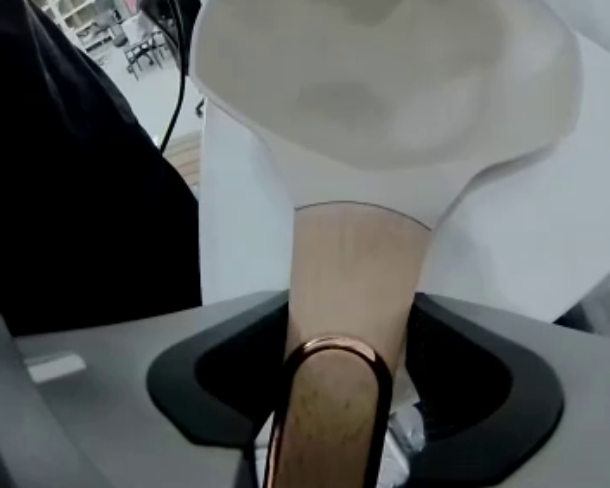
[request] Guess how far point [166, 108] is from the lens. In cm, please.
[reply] It's 207.5 cm away.
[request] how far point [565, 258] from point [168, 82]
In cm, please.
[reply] Approximately 310.7 cm.
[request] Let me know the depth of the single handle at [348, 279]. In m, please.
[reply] It's 0.099 m away.
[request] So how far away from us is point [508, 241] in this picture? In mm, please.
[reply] The camera is 94 mm from point [508, 241].
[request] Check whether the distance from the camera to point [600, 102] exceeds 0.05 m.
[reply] Yes
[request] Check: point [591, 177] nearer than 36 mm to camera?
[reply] No
